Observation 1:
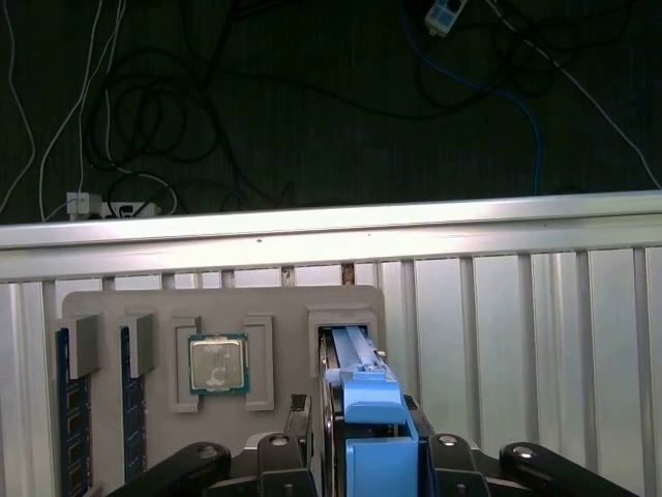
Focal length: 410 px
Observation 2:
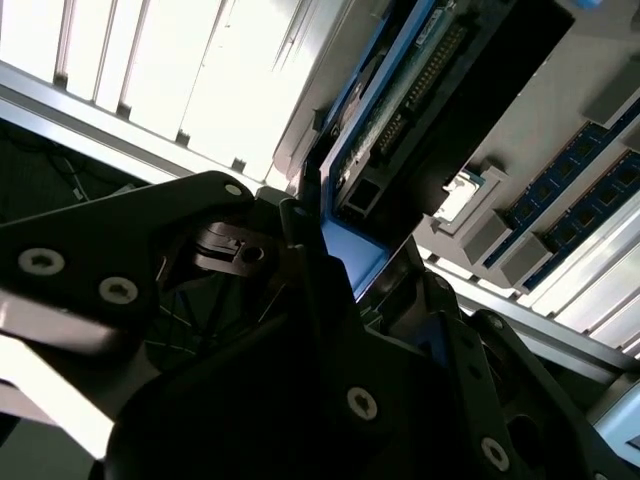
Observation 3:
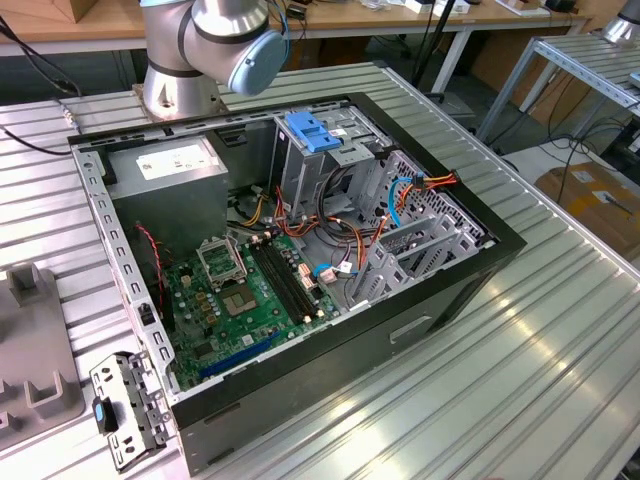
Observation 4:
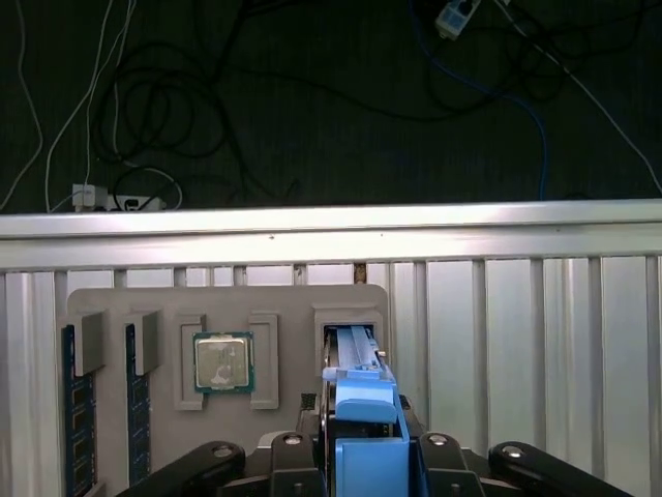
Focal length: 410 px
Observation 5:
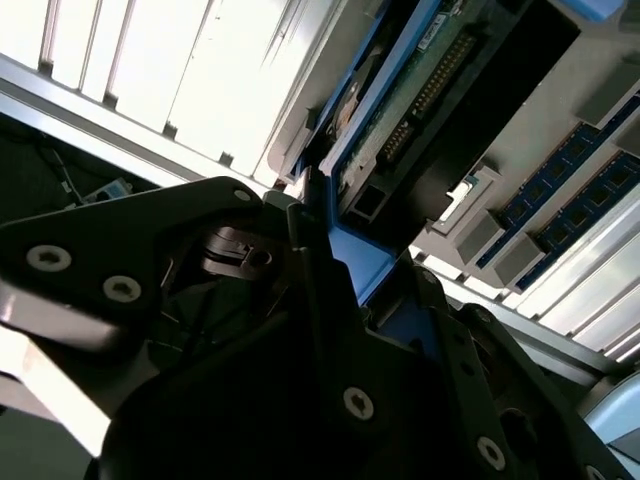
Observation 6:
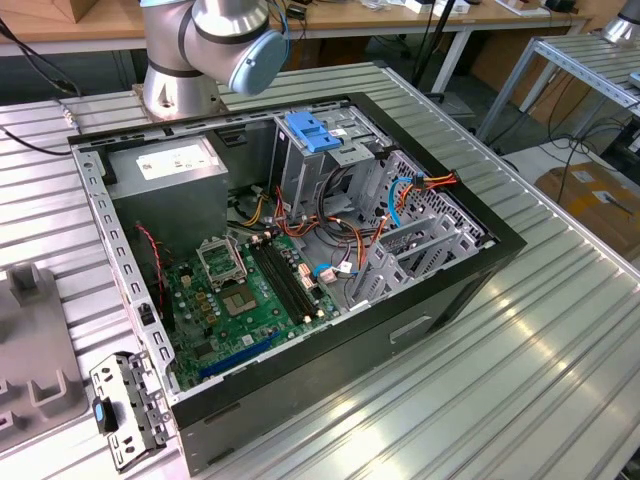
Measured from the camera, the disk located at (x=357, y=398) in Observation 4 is 123 millimeters away.
